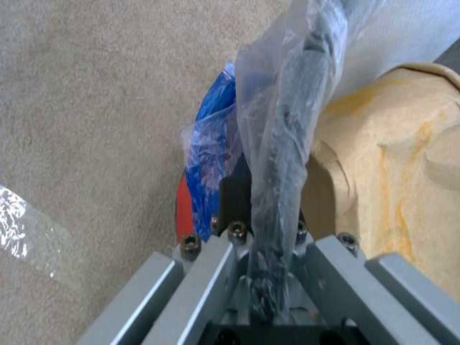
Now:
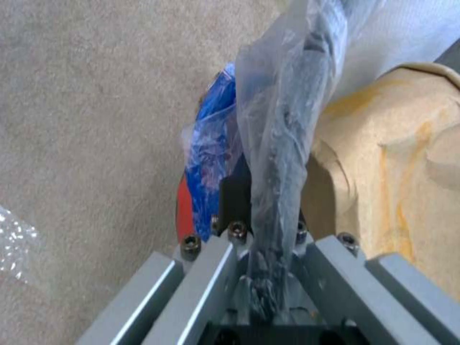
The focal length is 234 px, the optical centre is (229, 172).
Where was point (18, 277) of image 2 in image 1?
[51, 276]
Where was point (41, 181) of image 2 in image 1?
[71, 183]
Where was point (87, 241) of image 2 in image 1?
[114, 241]
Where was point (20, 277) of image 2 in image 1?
[54, 276]
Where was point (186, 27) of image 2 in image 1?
[204, 26]
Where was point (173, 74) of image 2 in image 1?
[192, 73]
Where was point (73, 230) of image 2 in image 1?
[101, 230]
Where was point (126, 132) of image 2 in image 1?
[148, 132]
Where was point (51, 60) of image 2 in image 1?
[78, 64]
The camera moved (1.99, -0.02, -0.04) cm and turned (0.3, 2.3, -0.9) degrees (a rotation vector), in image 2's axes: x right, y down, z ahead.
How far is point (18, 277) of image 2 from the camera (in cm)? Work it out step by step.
Same point in image 1: (51, 276)
Lens distortion: small, but non-square pixels can throw off triangulation
Depth by eye ≈ 27.5 cm
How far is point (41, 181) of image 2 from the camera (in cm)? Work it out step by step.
Same point in image 1: (71, 183)
Lens distortion: small
Without the rotation = (71, 183) rotated by (-0.3, -2.3, 0.9) degrees = (57, 182)
Disparity in x = 57 - 41 = 16 px
Pixels from centre = 57 - 229 = -172 px
Depth = (focal length × move right - pixels from centre × move ahead) / disparity = (234 × 1.99 - (-172) × (-0.04)) / 16 = (465.66 - 6.88) / 16 = 458.78 / 16 = 28.7 cm
